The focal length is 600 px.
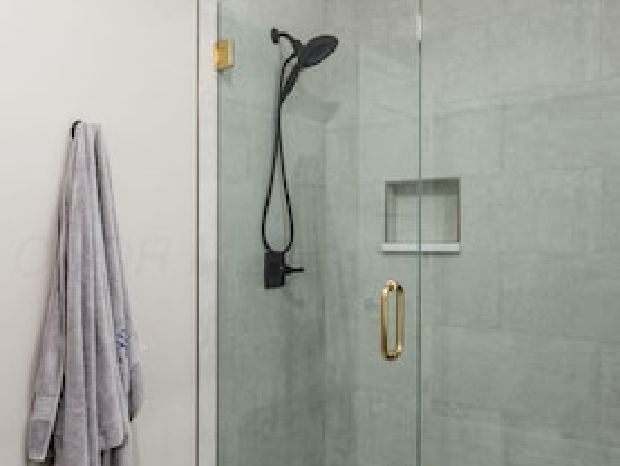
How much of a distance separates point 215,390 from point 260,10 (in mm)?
1322

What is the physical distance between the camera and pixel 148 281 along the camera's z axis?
1801mm

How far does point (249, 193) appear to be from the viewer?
83.7 inches

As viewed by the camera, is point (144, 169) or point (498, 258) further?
point (498, 258)

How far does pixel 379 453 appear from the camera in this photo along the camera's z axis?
6.90 feet

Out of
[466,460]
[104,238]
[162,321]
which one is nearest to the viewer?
[104,238]

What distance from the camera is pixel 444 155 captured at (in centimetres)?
213

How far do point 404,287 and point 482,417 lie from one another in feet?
1.87

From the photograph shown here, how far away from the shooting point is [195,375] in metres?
2.01

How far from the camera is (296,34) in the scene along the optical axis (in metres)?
2.12

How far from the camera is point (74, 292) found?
1.42m

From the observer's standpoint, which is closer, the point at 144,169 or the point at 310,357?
the point at 144,169

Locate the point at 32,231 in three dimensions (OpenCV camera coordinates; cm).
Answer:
(-70, 0, 141)

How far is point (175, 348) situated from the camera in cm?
192

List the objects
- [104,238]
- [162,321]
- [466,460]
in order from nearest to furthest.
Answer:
1. [104,238]
2. [162,321]
3. [466,460]

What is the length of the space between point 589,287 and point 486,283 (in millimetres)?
281

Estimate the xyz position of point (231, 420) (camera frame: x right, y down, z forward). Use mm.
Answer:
(-283, 659, 2105)

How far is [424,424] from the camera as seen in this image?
2148mm

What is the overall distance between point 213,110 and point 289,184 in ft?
1.21

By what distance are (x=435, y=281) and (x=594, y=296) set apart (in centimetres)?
43

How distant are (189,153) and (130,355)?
72 centimetres

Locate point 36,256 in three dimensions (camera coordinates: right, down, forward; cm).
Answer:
(-69, 6, 142)
